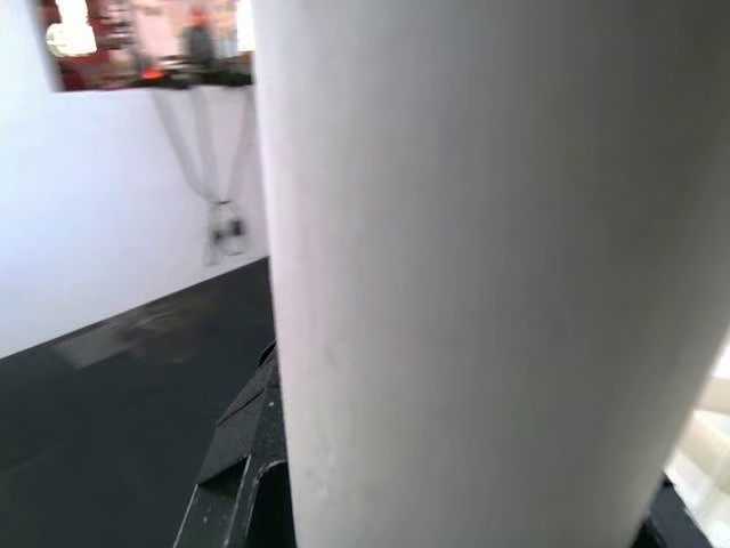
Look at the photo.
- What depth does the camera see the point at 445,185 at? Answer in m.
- 0.043 m
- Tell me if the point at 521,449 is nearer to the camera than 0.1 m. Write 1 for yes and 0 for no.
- 1
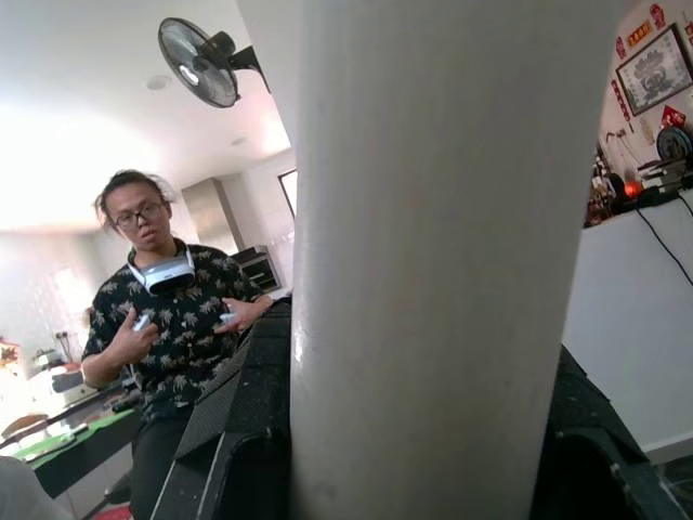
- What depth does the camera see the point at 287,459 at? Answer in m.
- 0.061 m
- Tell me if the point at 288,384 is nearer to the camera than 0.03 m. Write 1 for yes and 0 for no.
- 0
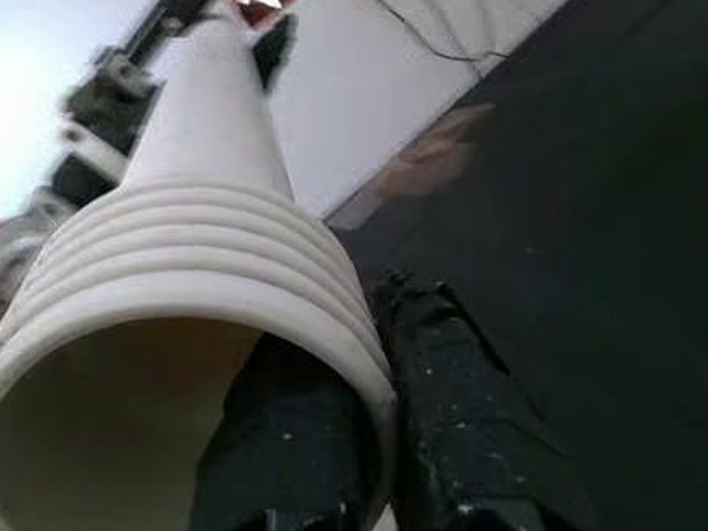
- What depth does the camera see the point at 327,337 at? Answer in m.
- 0.068 m
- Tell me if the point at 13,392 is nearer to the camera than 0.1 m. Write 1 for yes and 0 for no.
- 1
